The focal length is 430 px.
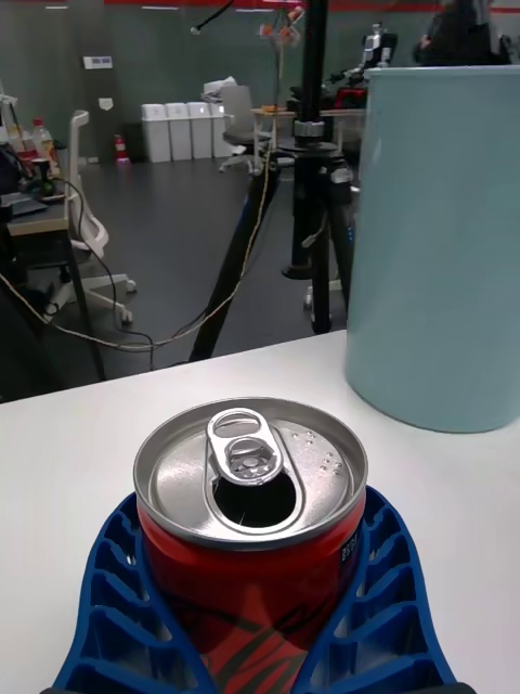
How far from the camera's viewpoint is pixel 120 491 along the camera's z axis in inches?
10.48

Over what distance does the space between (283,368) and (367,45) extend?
5918 mm

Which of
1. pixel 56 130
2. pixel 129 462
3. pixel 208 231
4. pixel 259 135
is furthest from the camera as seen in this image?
pixel 56 130

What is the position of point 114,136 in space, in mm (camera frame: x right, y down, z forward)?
(-1886, -2798, 5535)

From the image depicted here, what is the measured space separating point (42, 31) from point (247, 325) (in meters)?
5.118

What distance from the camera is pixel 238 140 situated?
4924 millimetres

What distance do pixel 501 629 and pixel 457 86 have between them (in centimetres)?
25.0

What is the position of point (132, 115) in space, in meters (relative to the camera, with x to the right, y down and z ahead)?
(-1.641, -3.063, 5.523)

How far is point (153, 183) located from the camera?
15.550ft

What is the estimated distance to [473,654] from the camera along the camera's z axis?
0.596 ft

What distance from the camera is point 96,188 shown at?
4637mm

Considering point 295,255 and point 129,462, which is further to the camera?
point 295,255

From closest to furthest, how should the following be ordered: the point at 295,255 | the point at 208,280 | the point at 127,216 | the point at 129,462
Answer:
1. the point at 129,462
2. the point at 295,255
3. the point at 208,280
4. the point at 127,216

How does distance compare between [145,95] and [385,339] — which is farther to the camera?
[145,95]

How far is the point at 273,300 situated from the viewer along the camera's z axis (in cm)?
234.8

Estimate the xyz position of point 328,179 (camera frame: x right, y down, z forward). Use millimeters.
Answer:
(106, -255, 636)

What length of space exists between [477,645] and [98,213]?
162.74 inches

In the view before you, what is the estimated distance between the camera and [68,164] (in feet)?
5.517

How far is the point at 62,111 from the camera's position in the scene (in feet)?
17.154

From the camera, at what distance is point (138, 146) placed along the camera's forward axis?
5.675 metres

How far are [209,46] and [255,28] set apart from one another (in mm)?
679

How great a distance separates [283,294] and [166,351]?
83.0cm
